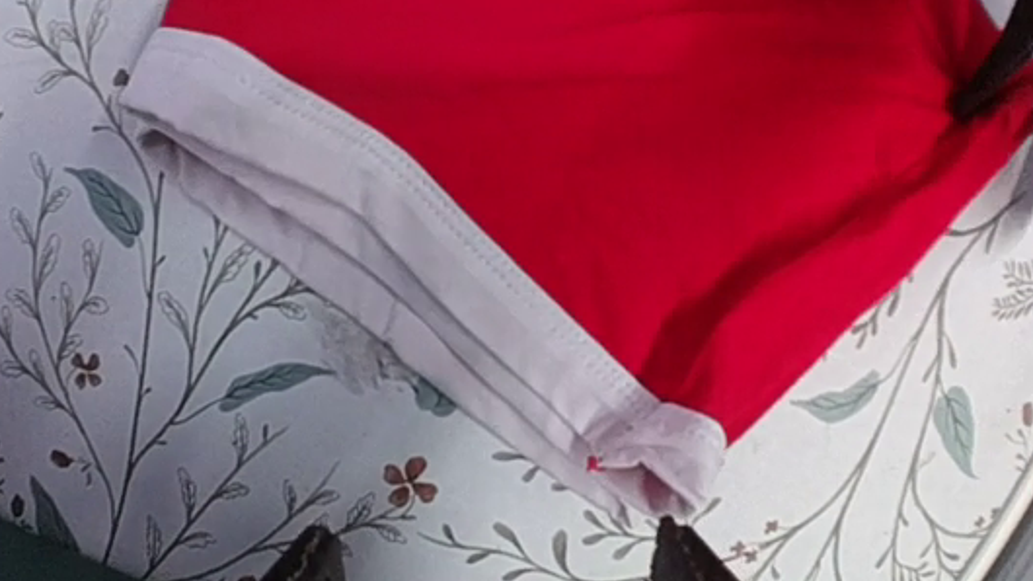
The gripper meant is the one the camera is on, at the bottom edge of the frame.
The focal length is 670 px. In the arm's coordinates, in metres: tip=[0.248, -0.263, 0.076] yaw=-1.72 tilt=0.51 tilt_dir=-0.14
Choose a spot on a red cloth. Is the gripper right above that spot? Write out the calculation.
Red cloth: at (650, 4)
Going straight down, the gripper lands at: (500, 437)
Gap right in the image ~ 0.039 m
Gap up in the image ~ 0.114 m
Image right, in the arm's axes = (cos(yaw), sin(yaw)) = (cos(-1.72), sin(-1.72)) = (-0.149, -0.989)
Image up, in the arm's axes = (-sin(yaw), cos(yaw)) = (0.989, -0.149)
Move = gap right * image right + gap up * image up = 0.039 * (-0.149, -0.989) + 0.114 * (0.989, -0.149) = (0.107, -0.056) m
Goal = tip + move = (0.248, -0.263) + (0.107, -0.056) = (0.355, -0.319) m
Length of the move = sqrt(0.107**2 + (-0.056)**2) = 0.121 m
Lined up (within 0.02 m)? 0.121 >= 0.02, so no
